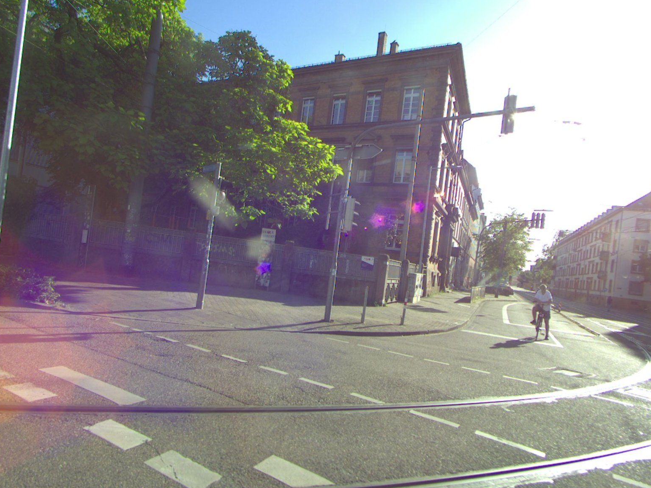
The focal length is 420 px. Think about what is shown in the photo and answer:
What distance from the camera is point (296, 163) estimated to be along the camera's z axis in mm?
13671

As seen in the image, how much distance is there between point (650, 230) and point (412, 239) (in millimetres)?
58753

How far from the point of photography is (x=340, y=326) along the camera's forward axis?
10445 millimetres

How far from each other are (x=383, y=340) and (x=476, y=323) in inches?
358

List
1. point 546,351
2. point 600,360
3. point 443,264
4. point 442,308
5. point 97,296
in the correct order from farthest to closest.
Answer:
point 443,264, point 442,308, point 546,351, point 600,360, point 97,296

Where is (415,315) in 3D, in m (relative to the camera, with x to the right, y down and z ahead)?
(3.42, 2.61, 15.93)

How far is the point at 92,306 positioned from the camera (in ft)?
28.5

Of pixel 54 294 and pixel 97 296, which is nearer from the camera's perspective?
pixel 54 294

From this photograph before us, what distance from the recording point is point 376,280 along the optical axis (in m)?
16.3

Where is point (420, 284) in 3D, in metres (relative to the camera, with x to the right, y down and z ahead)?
(4.86, 2.00, 21.59)

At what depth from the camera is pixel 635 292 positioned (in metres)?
66.4

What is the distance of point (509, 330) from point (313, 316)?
874cm

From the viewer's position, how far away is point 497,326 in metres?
17.4

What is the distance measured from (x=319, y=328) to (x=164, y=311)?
3.60 meters

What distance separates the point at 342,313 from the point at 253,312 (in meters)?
3.48

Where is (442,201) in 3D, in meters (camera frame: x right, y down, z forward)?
(8.65, -2.98, 31.41)

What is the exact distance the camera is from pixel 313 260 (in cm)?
1579

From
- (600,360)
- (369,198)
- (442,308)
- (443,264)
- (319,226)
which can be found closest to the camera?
(600,360)

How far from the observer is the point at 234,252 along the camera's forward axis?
15.1m

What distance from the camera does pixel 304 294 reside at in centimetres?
1560

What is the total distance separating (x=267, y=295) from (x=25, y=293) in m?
7.52

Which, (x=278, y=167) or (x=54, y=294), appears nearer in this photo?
(x=54, y=294)

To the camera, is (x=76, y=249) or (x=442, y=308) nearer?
(x=76, y=249)
